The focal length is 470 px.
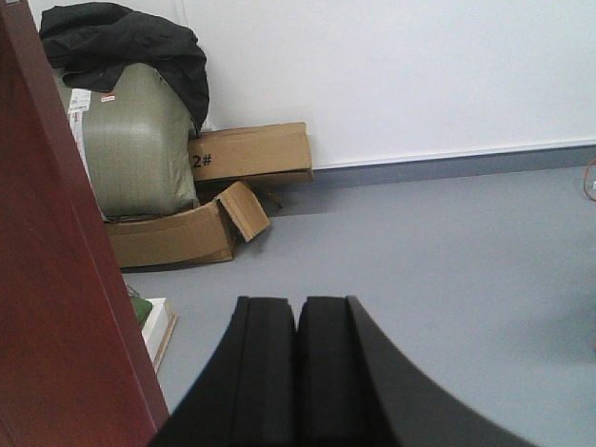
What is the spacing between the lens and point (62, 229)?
43.2 cm

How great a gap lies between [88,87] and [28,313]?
1404 millimetres

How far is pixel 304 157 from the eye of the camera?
1841mm

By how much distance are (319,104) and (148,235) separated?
0.908m

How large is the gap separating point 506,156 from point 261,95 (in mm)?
1116

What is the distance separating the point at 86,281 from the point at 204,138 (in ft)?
5.130

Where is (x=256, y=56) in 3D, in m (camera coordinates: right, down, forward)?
(-0.171, -0.694, 1.935)

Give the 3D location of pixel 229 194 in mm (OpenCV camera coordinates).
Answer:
(-255, -109, 1762)

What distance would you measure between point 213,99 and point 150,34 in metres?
0.409

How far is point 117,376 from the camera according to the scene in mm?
551

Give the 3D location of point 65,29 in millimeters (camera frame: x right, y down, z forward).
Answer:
(-838, -699, 1683)

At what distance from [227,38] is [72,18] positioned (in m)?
0.568

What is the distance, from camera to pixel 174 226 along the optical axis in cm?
166.1

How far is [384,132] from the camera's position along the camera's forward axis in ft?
6.827

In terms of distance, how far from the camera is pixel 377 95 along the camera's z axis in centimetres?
199.4

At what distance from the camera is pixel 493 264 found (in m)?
1.589

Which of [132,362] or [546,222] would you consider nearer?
[132,362]

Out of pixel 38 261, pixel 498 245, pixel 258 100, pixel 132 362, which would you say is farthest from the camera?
pixel 258 100

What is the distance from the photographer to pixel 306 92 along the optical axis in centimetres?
200.1

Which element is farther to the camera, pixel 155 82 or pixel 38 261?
pixel 155 82

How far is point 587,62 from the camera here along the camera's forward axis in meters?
1.894

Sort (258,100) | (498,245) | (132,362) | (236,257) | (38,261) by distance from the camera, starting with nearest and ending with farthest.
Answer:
(38,261), (132,362), (498,245), (236,257), (258,100)
